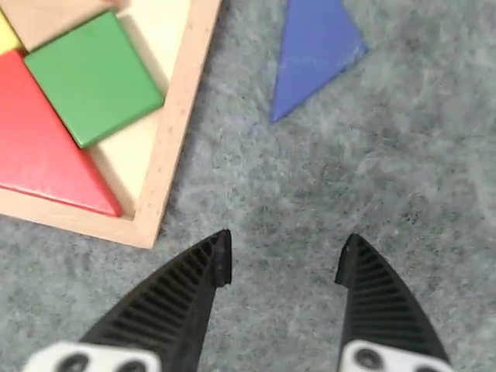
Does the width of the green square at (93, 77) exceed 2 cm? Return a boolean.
true
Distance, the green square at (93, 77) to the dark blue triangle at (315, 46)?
8.6 cm
